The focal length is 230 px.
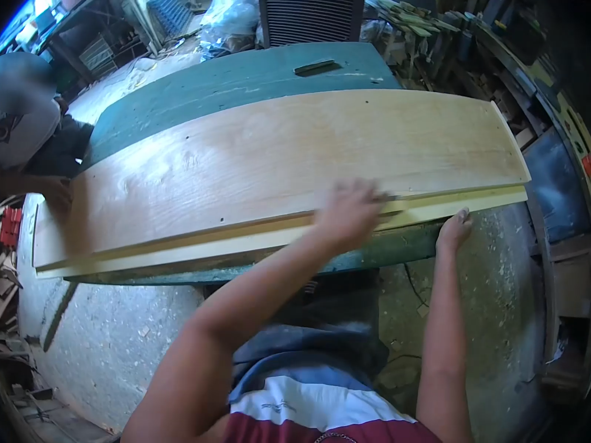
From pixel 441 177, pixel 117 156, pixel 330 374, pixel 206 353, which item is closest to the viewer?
pixel 206 353

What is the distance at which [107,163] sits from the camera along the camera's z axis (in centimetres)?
49.1

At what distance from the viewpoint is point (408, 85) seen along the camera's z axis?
1398 mm

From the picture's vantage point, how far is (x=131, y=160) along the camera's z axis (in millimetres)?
478

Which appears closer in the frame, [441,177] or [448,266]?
[448,266]

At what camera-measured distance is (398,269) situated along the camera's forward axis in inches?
42.38

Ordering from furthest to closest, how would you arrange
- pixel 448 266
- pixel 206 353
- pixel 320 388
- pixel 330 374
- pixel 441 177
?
pixel 441 177 → pixel 448 266 → pixel 330 374 → pixel 320 388 → pixel 206 353

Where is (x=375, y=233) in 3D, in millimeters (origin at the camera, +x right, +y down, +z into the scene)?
(164, 24, 445)

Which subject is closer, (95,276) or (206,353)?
(206,353)

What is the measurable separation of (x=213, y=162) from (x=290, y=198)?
0.187m

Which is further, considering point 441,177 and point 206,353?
point 441,177

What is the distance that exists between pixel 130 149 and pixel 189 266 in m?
0.388

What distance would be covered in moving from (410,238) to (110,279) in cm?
75.7

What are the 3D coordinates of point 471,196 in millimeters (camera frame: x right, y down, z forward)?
(448, -69, 447)

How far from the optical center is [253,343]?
1.490ft

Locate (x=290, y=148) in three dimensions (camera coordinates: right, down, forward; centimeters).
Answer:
(-1.0, -15.0, 45.2)

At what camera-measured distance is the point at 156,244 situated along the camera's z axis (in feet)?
1.393

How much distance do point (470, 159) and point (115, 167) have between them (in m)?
0.966

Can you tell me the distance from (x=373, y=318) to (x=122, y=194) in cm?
72.4

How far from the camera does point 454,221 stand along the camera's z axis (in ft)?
1.322

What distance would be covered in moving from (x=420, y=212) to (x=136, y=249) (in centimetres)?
63.9

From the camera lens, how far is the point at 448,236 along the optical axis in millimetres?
400

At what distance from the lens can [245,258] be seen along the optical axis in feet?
1.438
